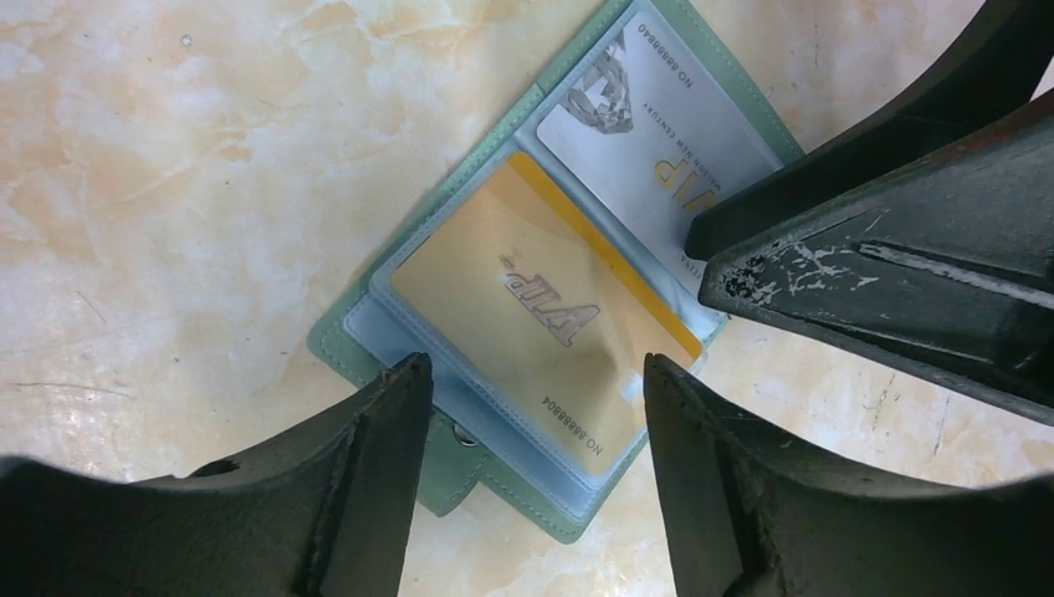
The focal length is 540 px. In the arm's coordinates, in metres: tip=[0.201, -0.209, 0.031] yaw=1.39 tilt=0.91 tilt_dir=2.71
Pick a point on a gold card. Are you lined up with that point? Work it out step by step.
Gold card: at (517, 280)
Spot straight below the gripper: (516, 360)
Gap right in the picture: about -0.001 m
Gap up in the picture: about 0.025 m
Picture right, in the arm's axes = (cos(yaw), sin(yaw)) = (cos(1.39), sin(1.39)) = (0.180, 0.984)
Picture up, in the arm's axes = (-sin(yaw), cos(yaw)) = (-0.984, 0.180)
Move = gap right * picture right + gap up * picture up = -0.001 * (0.180, 0.984) + 0.025 * (-0.984, 0.180) = (-0.025, 0.004) m
Target = tip + move = (0.201, -0.209) + (-0.025, 0.004) = (0.176, -0.205) m
Length of the move = sqrt((-0.025)^2 + 0.004^2) = 0.025 m
Lined up (within 0.02 m)? 0.025 >= 0.02, so no
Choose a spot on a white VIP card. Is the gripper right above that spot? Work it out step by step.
White VIP card: at (645, 129)
Spot straight below the gripper: (516, 360)
Gap right in the picture: about 0.043 m
Gap up in the picture: about 0.076 m
Picture right, in the arm's axes = (cos(yaw), sin(yaw)) = (cos(1.39), sin(1.39)) = (0.180, 0.984)
Picture up, in the arm's axes = (-sin(yaw), cos(yaw)) = (-0.984, 0.180)
Move = gap right * picture right + gap up * picture up = 0.043 * (0.180, 0.984) + 0.076 * (-0.984, 0.180) = (-0.067, 0.056) m
Target = tip + move = (0.201, -0.209) + (-0.067, 0.056) = (0.134, -0.153) m
Length of the move = sqrt((-0.067)^2 + 0.056^2) = 0.087 m
Lined up (within 0.02 m)? 0.087 >= 0.02, so no
